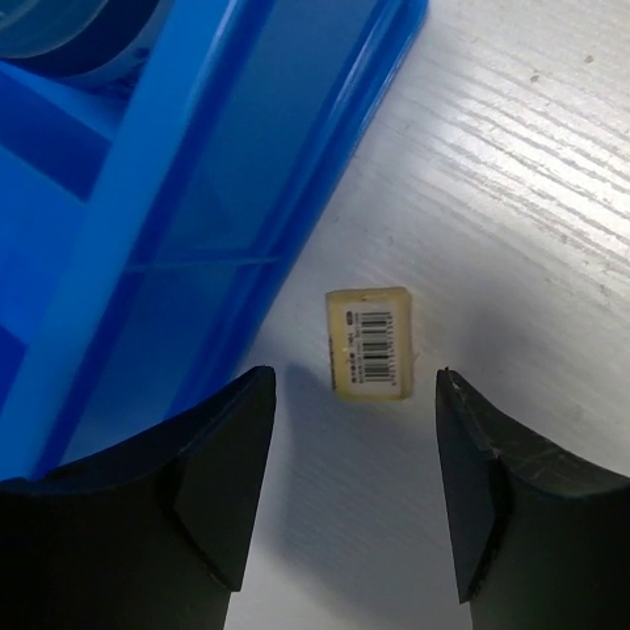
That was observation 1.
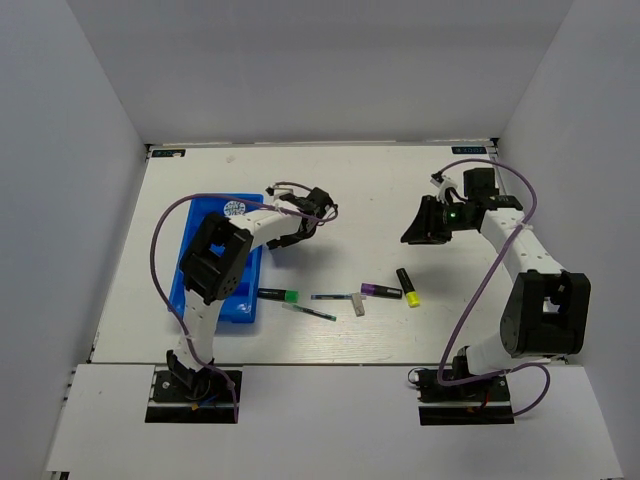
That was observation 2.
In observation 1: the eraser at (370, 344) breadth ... 0.024 m
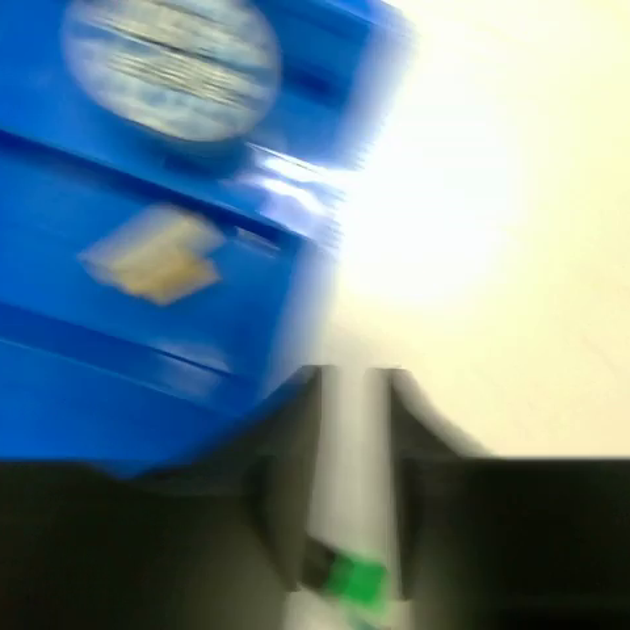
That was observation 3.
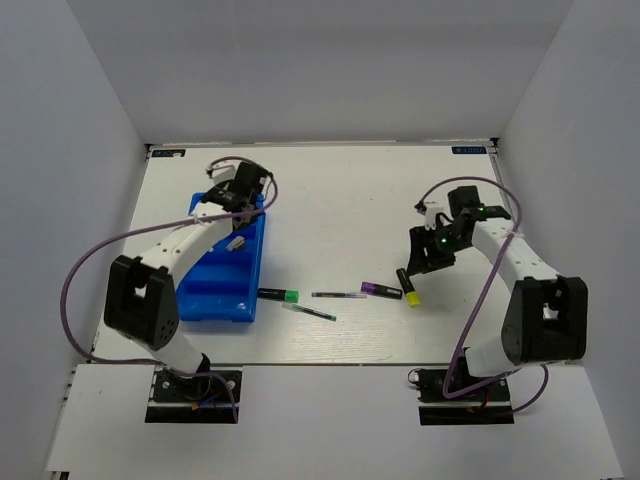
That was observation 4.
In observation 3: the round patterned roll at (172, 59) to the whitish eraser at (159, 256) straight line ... 0.094 m
